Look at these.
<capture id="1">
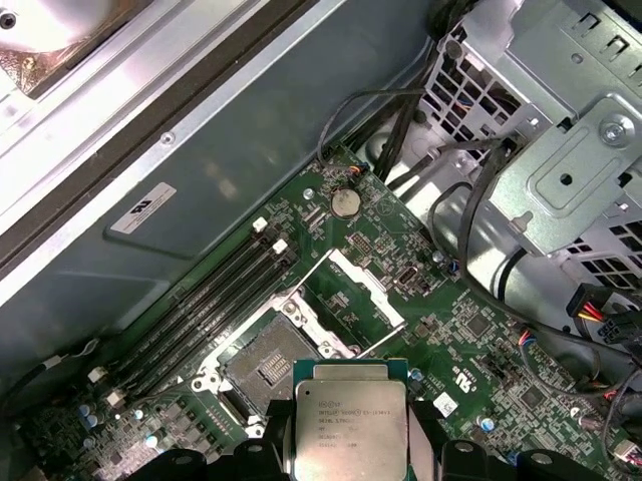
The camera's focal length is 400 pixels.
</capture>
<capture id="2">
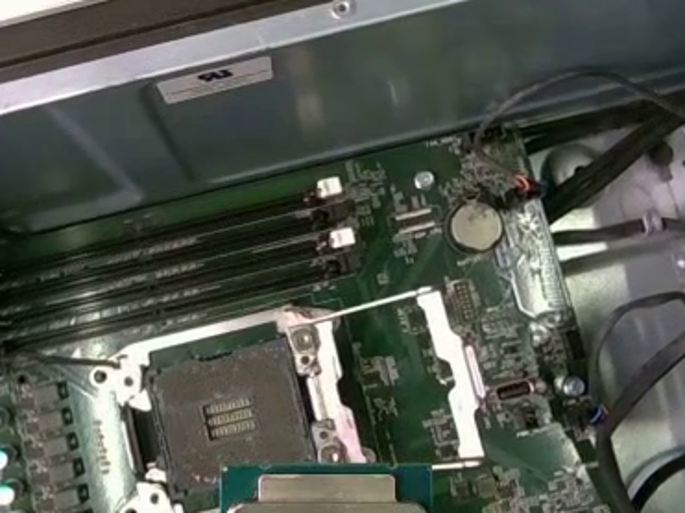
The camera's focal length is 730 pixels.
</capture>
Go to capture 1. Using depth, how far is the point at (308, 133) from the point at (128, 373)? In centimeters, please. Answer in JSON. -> {"result_cm": 20.3}
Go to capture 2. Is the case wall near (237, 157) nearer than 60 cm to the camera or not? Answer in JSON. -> {"result": true}
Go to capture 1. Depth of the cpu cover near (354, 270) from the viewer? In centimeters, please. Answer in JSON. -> {"result_cm": 27.6}
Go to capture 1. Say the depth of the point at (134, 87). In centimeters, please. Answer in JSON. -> {"result_cm": 32.6}
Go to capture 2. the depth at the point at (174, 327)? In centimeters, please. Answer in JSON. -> {"result_cm": 29.0}
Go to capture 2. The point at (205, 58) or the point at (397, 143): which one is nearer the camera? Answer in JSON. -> {"result": "point at (205, 58)"}
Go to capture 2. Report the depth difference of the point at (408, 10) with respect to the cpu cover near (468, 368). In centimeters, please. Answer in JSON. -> {"result_cm": -14.0}
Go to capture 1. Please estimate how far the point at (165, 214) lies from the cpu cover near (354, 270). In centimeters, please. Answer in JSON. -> {"result_cm": 13.4}
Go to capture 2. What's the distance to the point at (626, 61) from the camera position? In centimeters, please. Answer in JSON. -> {"result_cm": 26.9}
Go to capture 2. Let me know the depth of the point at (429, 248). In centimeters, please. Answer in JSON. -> {"result_cm": 30.1}
